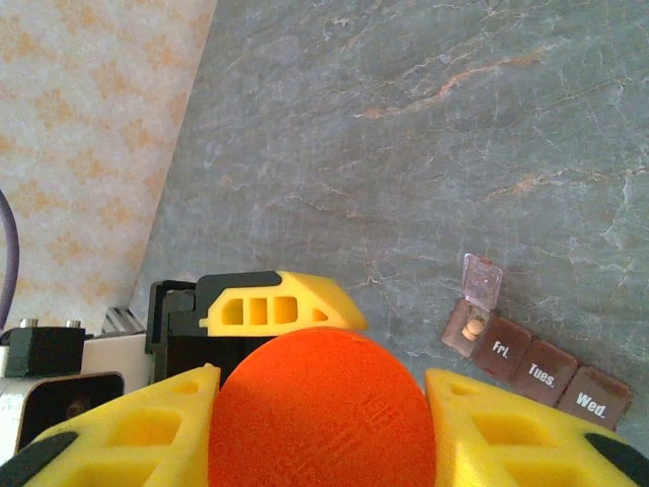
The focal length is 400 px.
[request] Camera-to-table at (x=406, y=152) range in cm? Format: JSON
[reply] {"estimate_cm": 36.1}
[request] Camera-to-point (x=288, y=354) range in cm? Format: JSON
[reply] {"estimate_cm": 9.1}
[request] Camera-to-point (x=572, y=124) range in cm? Format: JSON
[reply] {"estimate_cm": 27.6}
[request] Camera-to-point (x=150, y=123) range in cm? Format: JSON
[reply] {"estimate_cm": 68.8}
[request] Camera-to-point (x=461, y=424) range in cm? Format: JSON
[reply] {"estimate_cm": 6.8}
[request] Camera-to-point (x=306, y=144) range in cm? Format: JSON
[reply] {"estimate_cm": 44.7}
